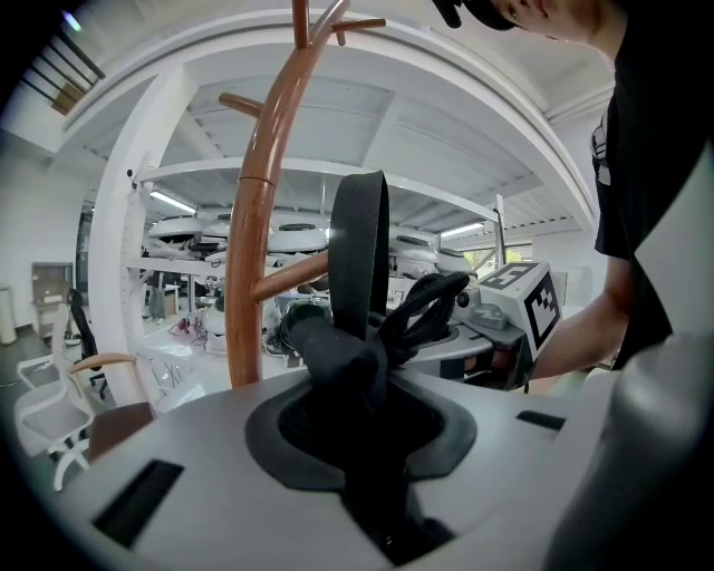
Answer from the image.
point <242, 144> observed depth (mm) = 1538
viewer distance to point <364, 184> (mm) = 92
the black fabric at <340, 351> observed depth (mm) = 80
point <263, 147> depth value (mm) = 107
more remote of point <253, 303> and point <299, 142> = point <299, 142>
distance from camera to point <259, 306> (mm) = 128
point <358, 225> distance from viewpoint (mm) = 87
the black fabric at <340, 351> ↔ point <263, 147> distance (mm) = 167
